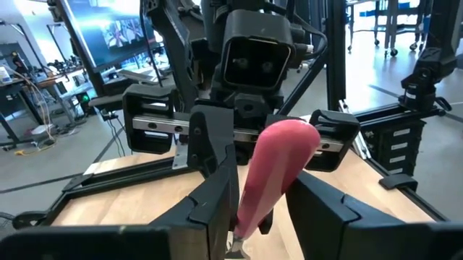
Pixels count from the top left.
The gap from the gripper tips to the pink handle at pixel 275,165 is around 3.7 cm.
